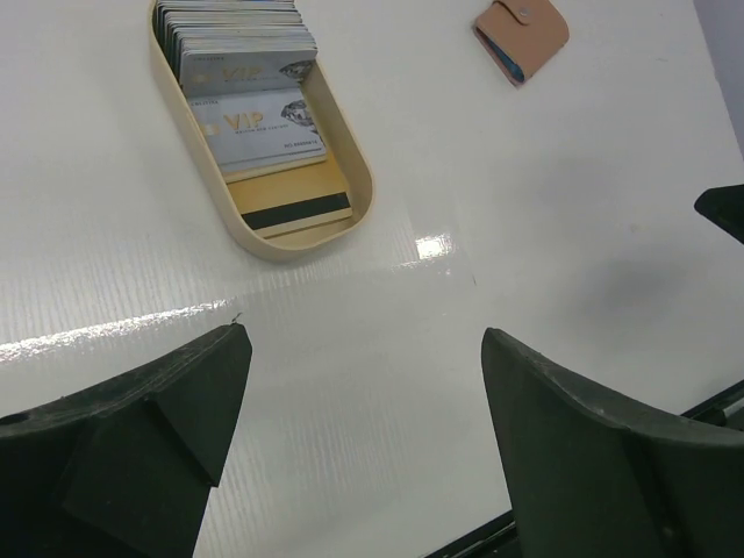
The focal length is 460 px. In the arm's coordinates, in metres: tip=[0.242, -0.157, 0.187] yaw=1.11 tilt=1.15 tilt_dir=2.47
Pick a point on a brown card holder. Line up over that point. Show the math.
Brown card holder: at (520, 31)
Spot straight below the gripper: (259, 357)
Offset right in the picture: about 0.233 m
Offset up in the picture: about 0.331 m
Picture right, in the arm's axes = (cos(yaw), sin(yaw)) = (cos(1.11), sin(1.11)) = (0.445, 0.896)
Picture up, in the arm's axes = (-sin(yaw), cos(yaw)) = (-0.896, 0.445)
Move = offset right * picture right + offset up * picture up = 0.233 * (0.445, 0.896) + 0.331 * (-0.896, 0.445) = (-0.193, 0.356) m
Goal = tip + move = (0.242, -0.157) + (-0.193, 0.356) = (0.049, 0.199) m
Length of the move = sqrt((-0.193)^2 + 0.356^2) = 0.405 m
Lined up before moving (within 0.02 m)? 0.405 >= 0.02, so no
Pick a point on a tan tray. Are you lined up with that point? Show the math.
Tan tray: at (344, 171)
Spot straight below the gripper: (259, 357)
Offset right in the picture: about 0.050 m
Offset up in the picture: about 0.139 m
Picture right, in the arm's axes = (cos(yaw), sin(yaw)) = (cos(1.11), sin(1.11)) = (0.445, 0.896)
Picture up, in the arm's axes = (-sin(yaw), cos(yaw)) = (-0.896, 0.445)
Move = offset right * picture right + offset up * picture up = 0.050 * (0.445, 0.896) + 0.139 * (-0.896, 0.445) = (-0.102, 0.107) m
Goal = tip + move = (0.242, -0.157) + (-0.102, 0.107) = (0.140, -0.050) m
Length of the move = sqrt((-0.102)^2 + 0.107^2) = 0.148 m
Lined up (within 0.02 m)? 0.148 >= 0.02, so no
